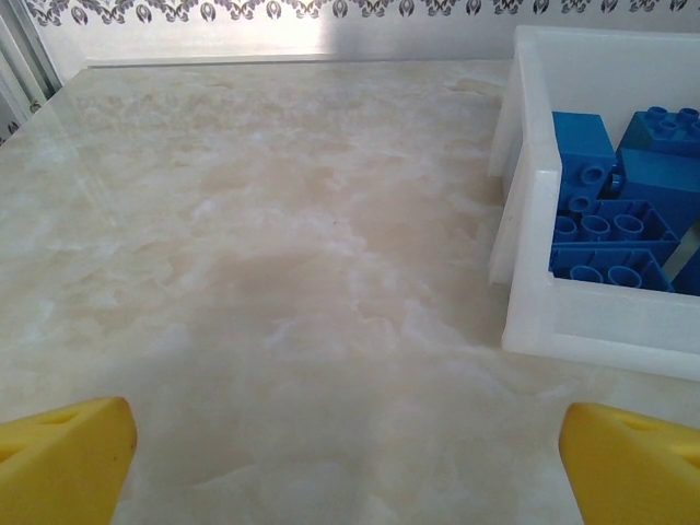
Tell me whether the white container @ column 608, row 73 is left or right of the end effector.
Answer:
Right.
wrist view, fingers at the white container, up or down?
Answer:
Up.
Project the fingertip-to-white container vector onto the approach axis: how long is it? Roughly is fine.
Answer:
8 inches.
